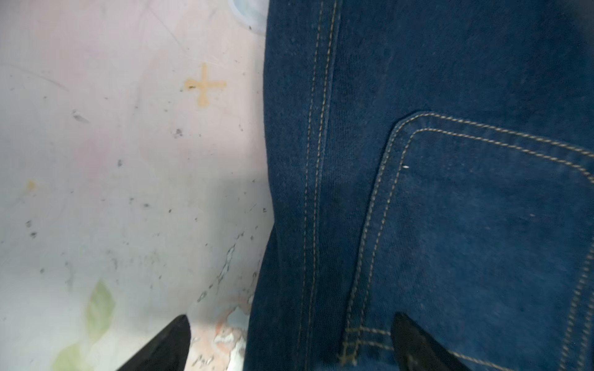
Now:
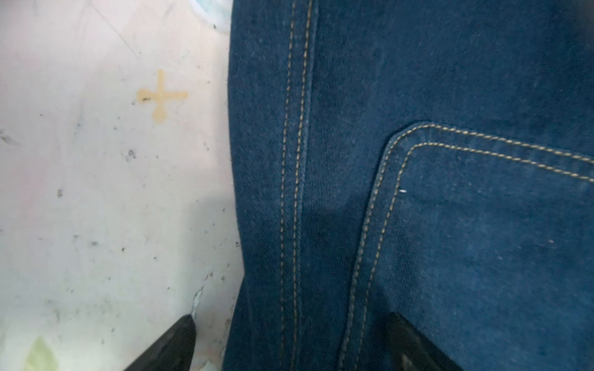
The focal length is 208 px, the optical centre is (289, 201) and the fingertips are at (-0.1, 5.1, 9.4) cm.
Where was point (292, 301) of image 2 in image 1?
[311, 255]
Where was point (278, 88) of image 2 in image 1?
[306, 79]
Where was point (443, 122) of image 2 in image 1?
[441, 111]
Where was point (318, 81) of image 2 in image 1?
[338, 73]
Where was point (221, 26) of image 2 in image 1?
[256, 27]
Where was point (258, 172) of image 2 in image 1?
[289, 144]
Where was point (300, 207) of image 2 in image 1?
[320, 175]
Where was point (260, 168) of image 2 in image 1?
[291, 141]
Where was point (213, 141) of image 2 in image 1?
[246, 123]
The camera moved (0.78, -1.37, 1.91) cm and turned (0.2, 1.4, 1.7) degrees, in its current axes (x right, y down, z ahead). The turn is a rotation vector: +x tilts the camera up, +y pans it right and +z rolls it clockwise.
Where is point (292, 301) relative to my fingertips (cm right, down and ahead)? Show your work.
Match in image 1: (311, 255)
Lens distortion: small
Corrected for the turn = (311, 255) rotated by (-0.2, -1.4, -1.7) degrees = (307, 255)
Shift in y = 255 - 301 = -46 px
Pixels from centre = 255 - 201 = 54 px
Depth = (focal length · move down - pixels from centre · move ahead) / shift = (208 · (-1.37) - 54 · 1.91) / (-46) = (-284.96 - 103.14) / (-46) = -388.1 / (-46) = 8.4 cm
Right of the camera ≈ 0.1 cm
Down from the camera ≈ 3.8 cm
From the fingertips = (right, down, depth) - fingertips = (0.1, 3.8, 8.4) - (-0.1, 5.1, 9.4) = (0.2, -1.3, -1.0) cm
Is that point where the fingertips would close? maybe
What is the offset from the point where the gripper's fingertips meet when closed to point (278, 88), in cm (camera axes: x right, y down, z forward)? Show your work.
Match in image 1: (306, 79)
Lens distortion: small
Corrected for the turn = (306, 79) rotated by (-0.2, -1.4, -1.7) degrees = (297, 80)
Shift in x = 297 - 278 = 19 px
Pixels from centre = 297 - 289 = 8 px
Depth = (focal length · move right - pixels from centre · move ahead) / shift = (208 · 0.78 - 8 · 1.91) / 19 = (162.24 - 15.28) / 19 = 146.96 / 19 = 7.7 cm
Right of the camera ≈ -0.4 cm
Down from the camera ≈ -3.9 cm
From the fingertips = (right, down, depth) - fingertips = (-0.4, -3.9, 7.7) - (-0.1, 5.1, 9.4) = (-0.3, -9.0, -1.7) cm
Is that point where the fingertips would close? no
